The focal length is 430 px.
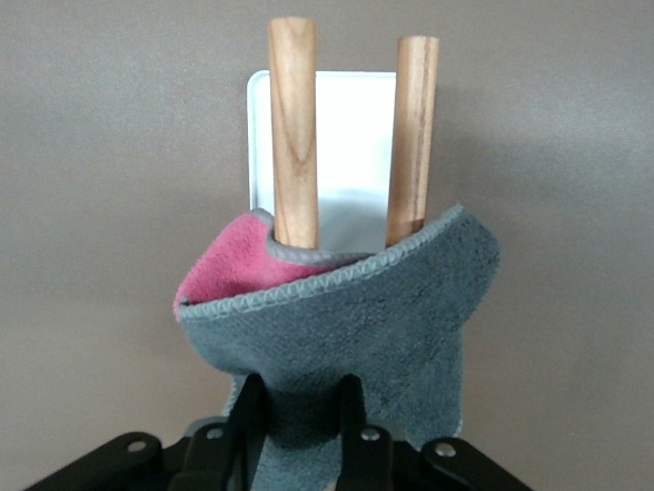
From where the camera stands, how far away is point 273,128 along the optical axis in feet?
0.452

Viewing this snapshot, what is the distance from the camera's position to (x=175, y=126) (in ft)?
0.858

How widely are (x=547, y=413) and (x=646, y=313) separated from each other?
0.324ft

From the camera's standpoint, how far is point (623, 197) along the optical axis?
272 mm

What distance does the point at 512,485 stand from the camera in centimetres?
9.6

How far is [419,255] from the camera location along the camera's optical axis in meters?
0.144

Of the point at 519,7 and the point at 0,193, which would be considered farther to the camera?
the point at 0,193

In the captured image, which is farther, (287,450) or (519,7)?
(519,7)

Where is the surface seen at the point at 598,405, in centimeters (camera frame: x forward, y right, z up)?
(31.1, 20.1, -11.8)

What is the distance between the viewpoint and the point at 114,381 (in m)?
0.306

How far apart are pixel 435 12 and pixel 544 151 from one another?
0.106 metres

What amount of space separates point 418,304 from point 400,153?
2.22 inches

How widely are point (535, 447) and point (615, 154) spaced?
0.218m

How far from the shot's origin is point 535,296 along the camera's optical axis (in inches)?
11.41

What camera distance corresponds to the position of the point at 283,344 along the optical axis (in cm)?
13.5

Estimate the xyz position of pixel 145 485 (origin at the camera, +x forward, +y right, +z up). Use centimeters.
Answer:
(10.5, -4.5, -6.0)

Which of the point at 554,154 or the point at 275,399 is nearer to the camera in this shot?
the point at 275,399

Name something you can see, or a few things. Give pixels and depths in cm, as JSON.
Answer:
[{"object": "tray", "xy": [355, 138], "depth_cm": 25.8}, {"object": "cloth", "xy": [349, 329], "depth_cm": 13.9}]
